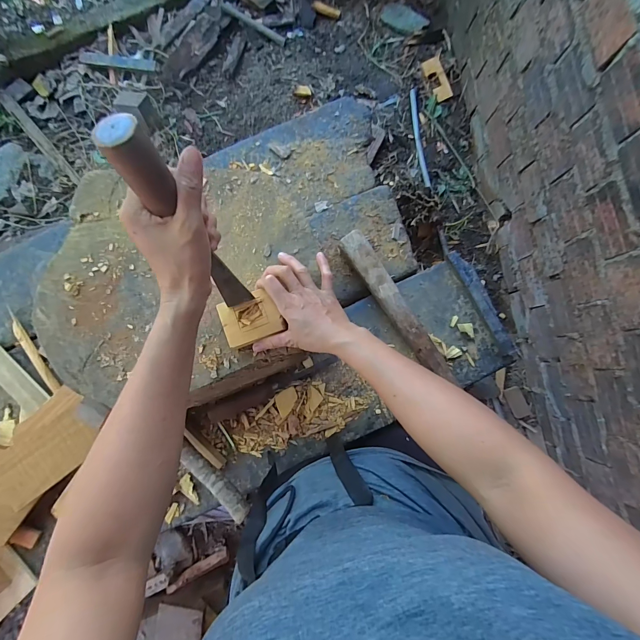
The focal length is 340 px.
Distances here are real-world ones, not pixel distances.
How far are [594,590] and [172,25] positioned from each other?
1.872 metres

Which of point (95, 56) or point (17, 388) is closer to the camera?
point (17, 388)

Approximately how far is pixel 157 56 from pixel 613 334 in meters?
1.776

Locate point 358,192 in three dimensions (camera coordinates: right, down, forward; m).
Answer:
(0.083, -0.272, 0.731)

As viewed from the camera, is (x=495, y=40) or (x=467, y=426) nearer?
(x=467, y=426)

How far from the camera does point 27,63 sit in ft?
4.323

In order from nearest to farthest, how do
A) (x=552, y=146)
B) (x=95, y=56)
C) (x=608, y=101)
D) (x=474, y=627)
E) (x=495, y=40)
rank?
(x=474, y=627)
(x=608, y=101)
(x=552, y=146)
(x=495, y=40)
(x=95, y=56)

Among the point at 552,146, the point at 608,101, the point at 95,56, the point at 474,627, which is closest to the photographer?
the point at 474,627

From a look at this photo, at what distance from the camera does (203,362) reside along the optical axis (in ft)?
1.584

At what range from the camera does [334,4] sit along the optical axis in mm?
1429

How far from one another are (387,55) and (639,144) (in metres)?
1.054

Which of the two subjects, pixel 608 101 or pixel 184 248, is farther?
pixel 608 101

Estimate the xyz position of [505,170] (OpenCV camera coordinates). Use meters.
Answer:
(0.658, -0.530, 1.214)

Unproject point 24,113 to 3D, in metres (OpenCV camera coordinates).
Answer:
(-1.127, -0.788, 1.303)

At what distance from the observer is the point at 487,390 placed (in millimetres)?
1229

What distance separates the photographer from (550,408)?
113.5 cm

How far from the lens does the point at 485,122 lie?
1.267m

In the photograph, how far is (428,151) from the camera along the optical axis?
1.369 meters

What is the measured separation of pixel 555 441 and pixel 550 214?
0.732 meters

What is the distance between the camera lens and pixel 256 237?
19.93 inches

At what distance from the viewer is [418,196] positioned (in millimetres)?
1173

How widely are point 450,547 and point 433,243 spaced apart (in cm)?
124.6

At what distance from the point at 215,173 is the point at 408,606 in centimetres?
54.3
